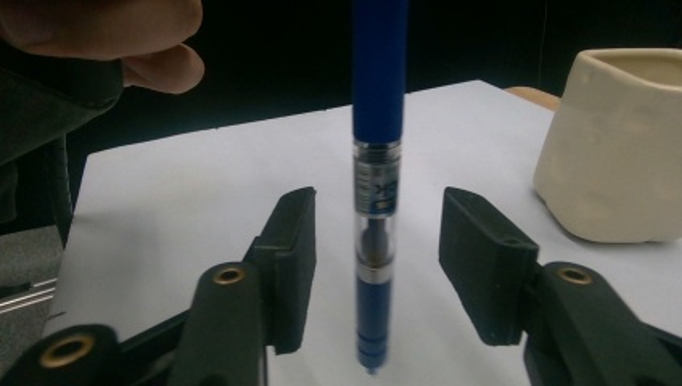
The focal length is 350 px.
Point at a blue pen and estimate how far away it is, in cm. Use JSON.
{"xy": [378, 121], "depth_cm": 6.3}
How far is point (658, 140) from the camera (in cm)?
18.2
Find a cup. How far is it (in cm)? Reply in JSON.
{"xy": [615, 145], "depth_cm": 19.5}
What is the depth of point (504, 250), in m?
0.069
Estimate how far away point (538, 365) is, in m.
0.065
